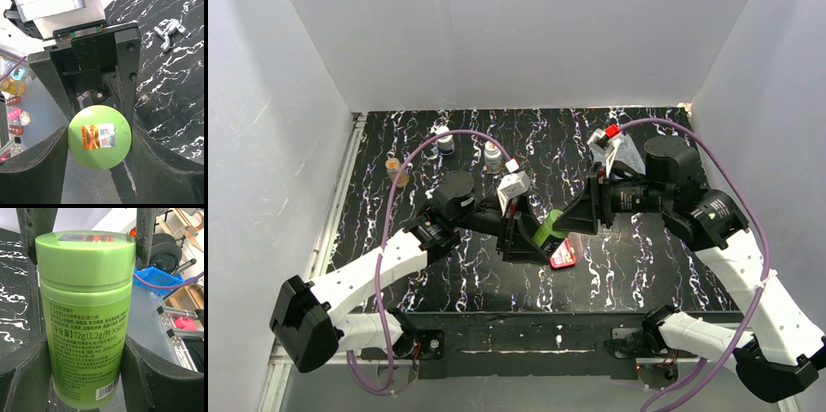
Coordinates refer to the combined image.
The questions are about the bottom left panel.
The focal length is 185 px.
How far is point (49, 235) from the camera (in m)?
0.092
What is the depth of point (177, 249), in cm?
74.2
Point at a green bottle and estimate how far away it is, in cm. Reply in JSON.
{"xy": [84, 305], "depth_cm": 8.3}
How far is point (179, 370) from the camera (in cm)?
6.9
